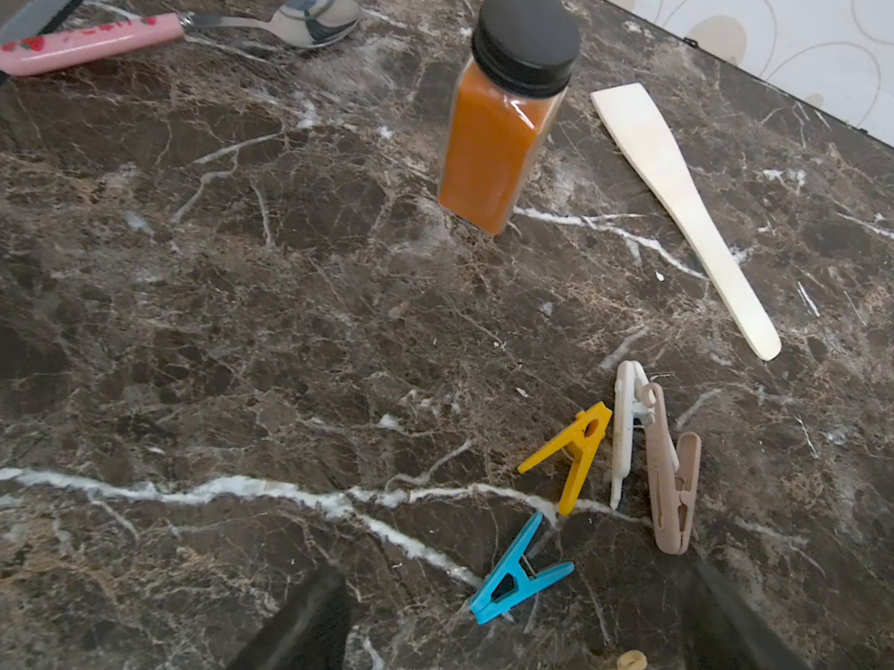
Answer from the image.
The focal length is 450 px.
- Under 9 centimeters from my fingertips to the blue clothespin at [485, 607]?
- nope
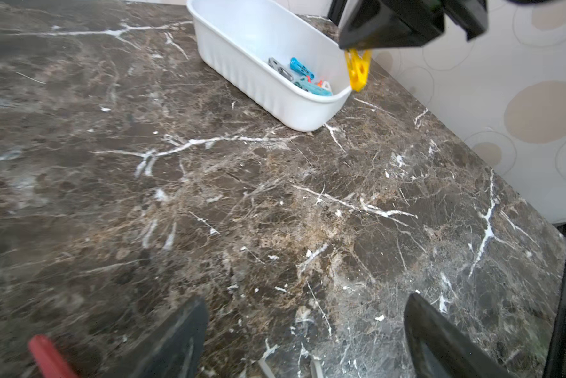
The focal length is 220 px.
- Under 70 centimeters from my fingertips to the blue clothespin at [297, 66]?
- yep
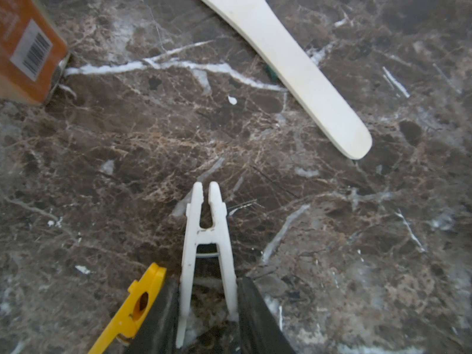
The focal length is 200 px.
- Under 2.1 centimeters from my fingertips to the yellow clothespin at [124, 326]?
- nope
